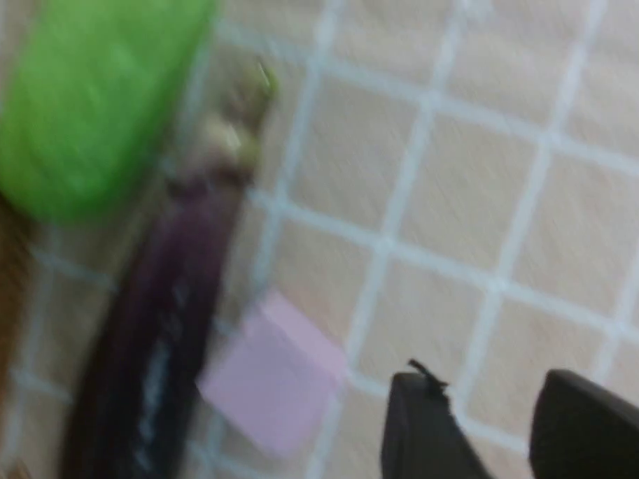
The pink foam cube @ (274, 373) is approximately 4 centimetres in width.
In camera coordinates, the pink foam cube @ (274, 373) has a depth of 20 centimetres.
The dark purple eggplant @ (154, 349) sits 20 centimetres from the camera.
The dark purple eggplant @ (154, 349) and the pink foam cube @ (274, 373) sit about 4 centimetres from each other.
